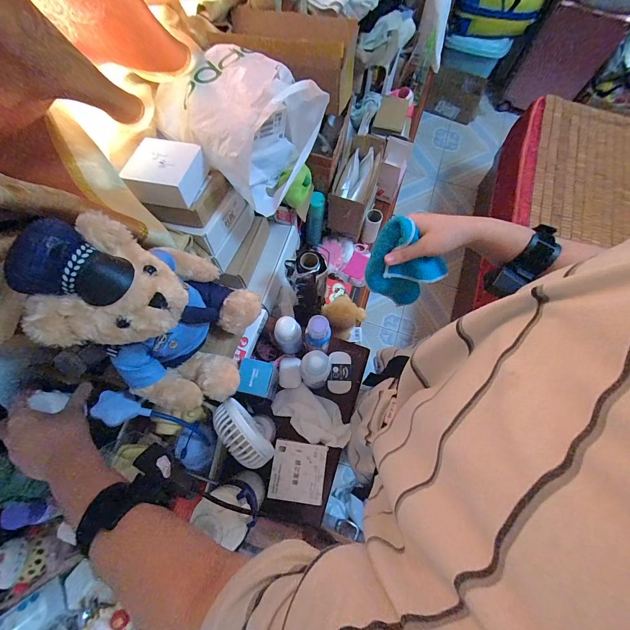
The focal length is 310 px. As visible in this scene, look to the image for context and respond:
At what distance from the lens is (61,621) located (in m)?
0.434

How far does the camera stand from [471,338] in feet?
0.967

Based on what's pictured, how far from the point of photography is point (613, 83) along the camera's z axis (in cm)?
158.6

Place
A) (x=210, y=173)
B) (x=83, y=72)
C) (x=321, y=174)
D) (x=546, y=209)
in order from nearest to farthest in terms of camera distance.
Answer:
(x=83, y=72) → (x=210, y=173) → (x=321, y=174) → (x=546, y=209)

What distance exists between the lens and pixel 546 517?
0.426 feet

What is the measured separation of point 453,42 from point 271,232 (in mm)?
1640

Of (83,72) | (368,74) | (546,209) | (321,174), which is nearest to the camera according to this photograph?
(83,72)

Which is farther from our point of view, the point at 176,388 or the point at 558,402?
the point at 176,388

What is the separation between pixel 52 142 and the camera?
390mm

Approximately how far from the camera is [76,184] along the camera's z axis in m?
0.405

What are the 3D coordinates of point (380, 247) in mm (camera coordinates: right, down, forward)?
(88, -91, 420)

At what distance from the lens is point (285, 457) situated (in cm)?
53.8

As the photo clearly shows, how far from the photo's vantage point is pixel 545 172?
3.540ft

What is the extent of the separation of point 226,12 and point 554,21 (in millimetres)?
1572

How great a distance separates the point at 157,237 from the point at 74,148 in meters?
0.151

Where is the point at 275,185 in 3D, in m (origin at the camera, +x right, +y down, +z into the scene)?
(-0.078, -0.253, 0.610)

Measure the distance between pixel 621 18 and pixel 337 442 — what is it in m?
2.173

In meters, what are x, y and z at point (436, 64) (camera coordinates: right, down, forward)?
(0.440, -0.906, 1.130)

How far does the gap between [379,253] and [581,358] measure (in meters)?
0.278

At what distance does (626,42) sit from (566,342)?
2242mm

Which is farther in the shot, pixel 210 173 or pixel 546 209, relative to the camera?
pixel 546 209

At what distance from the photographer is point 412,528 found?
18.3cm

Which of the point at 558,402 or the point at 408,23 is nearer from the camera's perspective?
the point at 558,402
